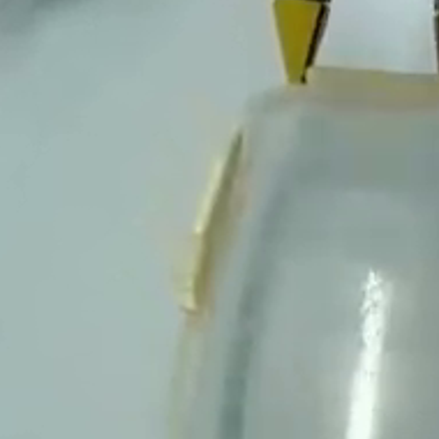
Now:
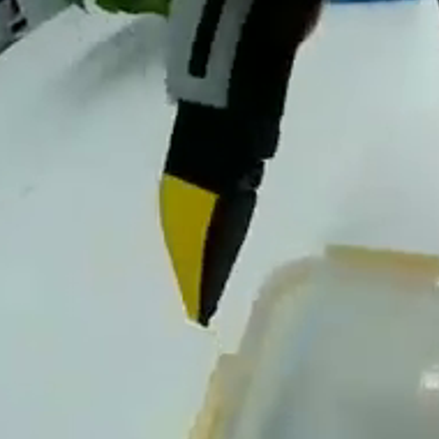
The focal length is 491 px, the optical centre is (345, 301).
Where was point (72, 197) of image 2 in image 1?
[30, 88]
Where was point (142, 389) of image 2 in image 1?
[119, 234]
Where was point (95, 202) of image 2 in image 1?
[55, 88]
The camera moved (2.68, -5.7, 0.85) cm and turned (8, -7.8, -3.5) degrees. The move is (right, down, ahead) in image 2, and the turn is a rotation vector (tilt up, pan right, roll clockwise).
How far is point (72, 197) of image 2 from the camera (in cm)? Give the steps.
Match in image 1: (30, 88)
Lens distortion: too large to triangulate
Depth ≈ 37.7 cm
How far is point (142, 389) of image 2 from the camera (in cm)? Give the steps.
Match in image 1: (119, 234)
Lens distortion: too large to triangulate
Depth ≈ 25.6 cm
